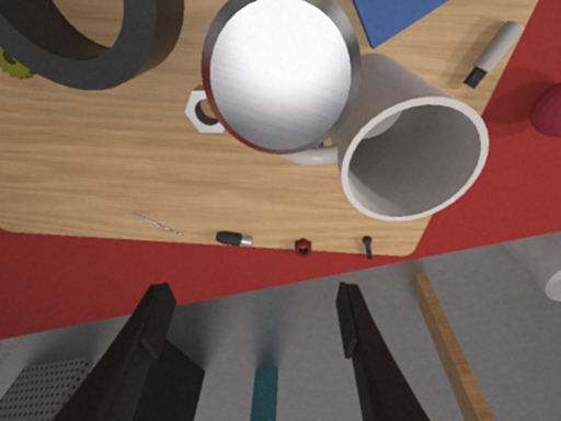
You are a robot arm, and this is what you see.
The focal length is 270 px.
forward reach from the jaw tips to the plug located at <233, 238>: 153 mm
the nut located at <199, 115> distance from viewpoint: 221 mm
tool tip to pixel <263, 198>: 187 mm
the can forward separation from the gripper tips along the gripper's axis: 36 mm
